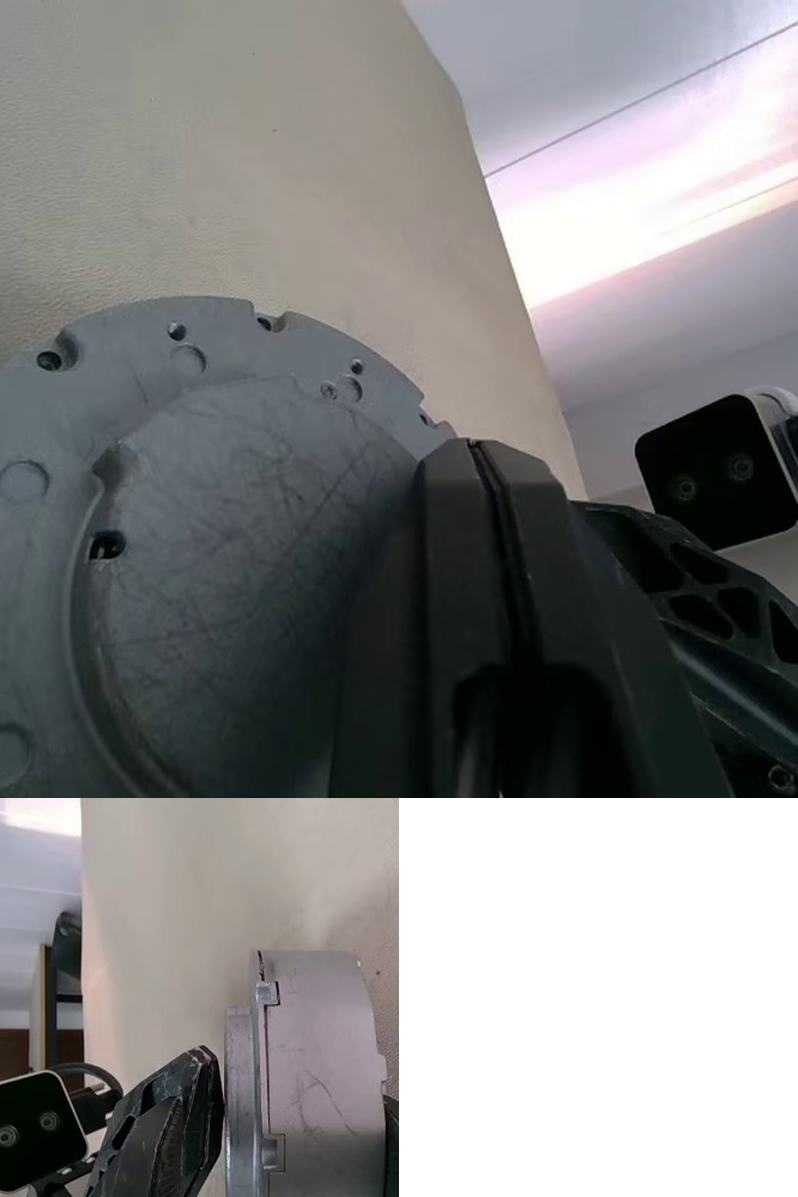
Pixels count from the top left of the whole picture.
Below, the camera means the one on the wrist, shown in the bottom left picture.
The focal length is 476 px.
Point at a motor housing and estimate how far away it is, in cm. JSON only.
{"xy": [324, 1115], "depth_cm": 8.2}
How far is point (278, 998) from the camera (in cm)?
9.2
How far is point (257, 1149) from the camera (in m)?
0.085
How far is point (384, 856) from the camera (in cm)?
14.4
